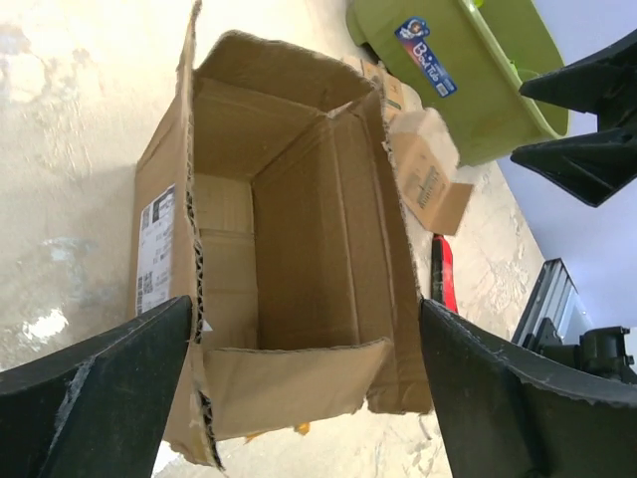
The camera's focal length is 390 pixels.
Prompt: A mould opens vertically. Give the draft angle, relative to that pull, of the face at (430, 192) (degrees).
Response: 64 deg

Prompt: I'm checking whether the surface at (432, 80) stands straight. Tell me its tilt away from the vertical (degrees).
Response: 6 deg

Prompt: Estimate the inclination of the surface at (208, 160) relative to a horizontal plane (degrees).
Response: 85 deg

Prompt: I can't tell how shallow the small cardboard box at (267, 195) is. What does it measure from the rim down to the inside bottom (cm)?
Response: 16.9 centimeters

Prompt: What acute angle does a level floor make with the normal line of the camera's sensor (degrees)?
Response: 48 deg

